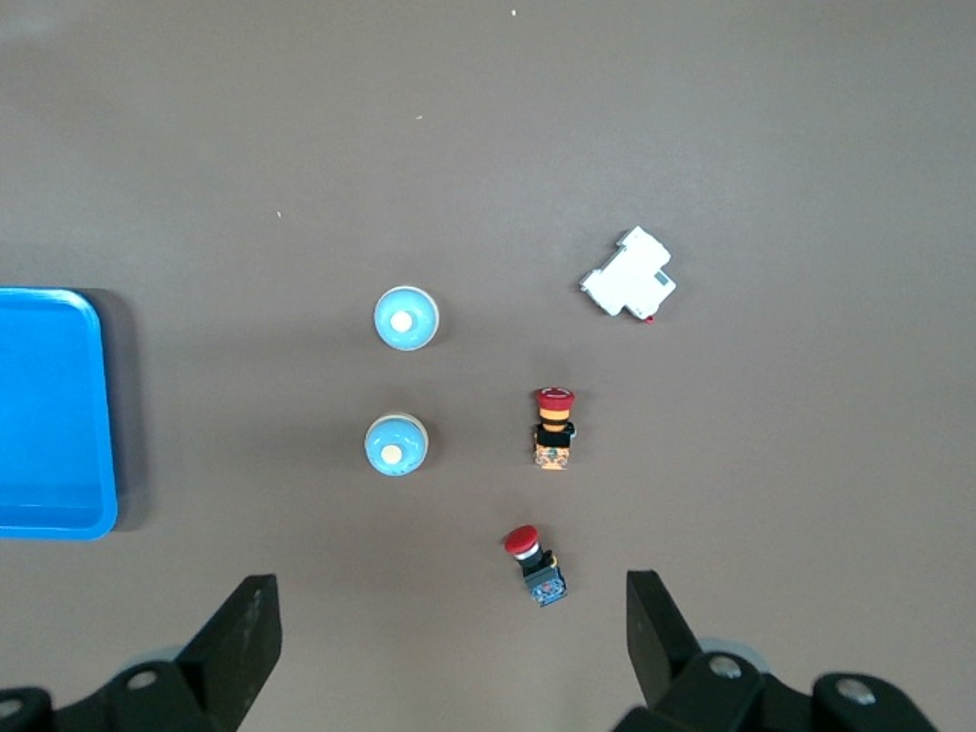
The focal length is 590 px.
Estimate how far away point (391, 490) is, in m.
0.628
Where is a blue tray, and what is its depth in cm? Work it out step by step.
Location: (55, 441)
Opposite edges: (58, 290), (58, 539)
Apparent size = 539 − 290 = 249 px
True size ≈ 26.3 cm
Depth = focal length × true size ÷ apparent size = 590 × 26.3 ÷ 249 = 62.3 cm
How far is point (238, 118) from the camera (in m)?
0.567
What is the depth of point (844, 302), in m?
0.577
